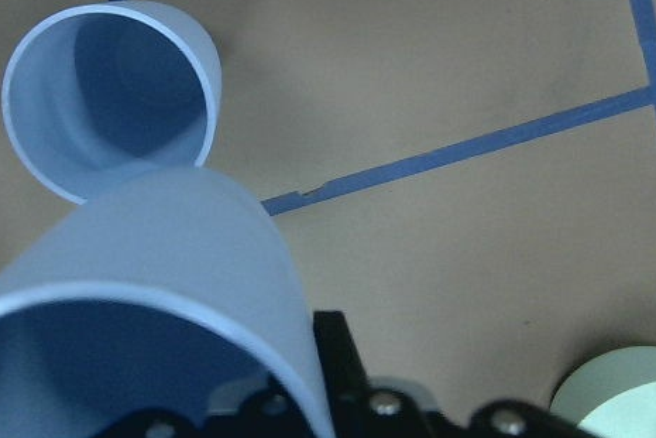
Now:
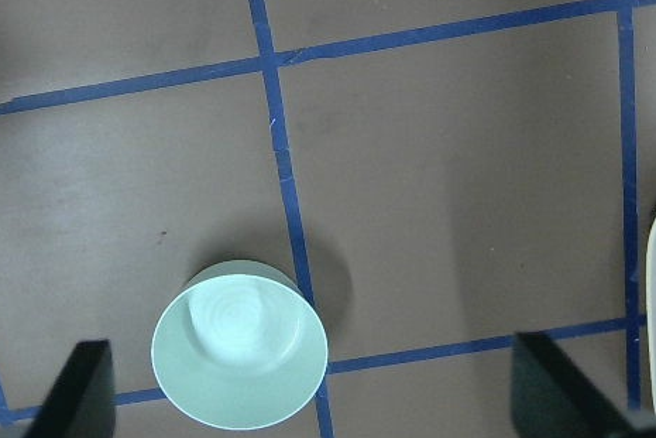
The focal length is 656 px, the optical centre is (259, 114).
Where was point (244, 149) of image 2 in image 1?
[631, 207]
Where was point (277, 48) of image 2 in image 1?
out of view
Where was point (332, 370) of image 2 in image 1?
out of view
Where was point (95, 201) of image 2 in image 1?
[435, 294]
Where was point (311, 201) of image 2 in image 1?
out of view
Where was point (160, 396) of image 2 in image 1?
out of view
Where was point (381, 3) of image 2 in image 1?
out of view
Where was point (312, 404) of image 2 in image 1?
out of view
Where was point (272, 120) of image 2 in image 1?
out of view
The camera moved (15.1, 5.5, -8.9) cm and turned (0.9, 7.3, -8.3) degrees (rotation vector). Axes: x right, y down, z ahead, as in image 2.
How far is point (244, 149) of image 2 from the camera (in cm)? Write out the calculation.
Match in image 1: (631, 207)
Lens distortion: small
Corrected for the turn = (631, 207) rotated by (-0.9, -7.3, 8.3) degrees = (512, 256)
Parallax in x = 512 - 244 = 268 px
Pixels from centre = 512 - 259 = 253 px
Depth = (focal length × move right - pixels from centre × move ahead) / parallax = (656 × 15.1 - 253 × (-8.9)) / 268 = (9905.6 - (-2251.7)) / 268 = 12157.3 / 268 = 45.4 cm
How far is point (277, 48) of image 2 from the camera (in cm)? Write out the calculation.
Match in image 1: out of view, so can't triangulate
Depth by eye ≈ 43.6 cm
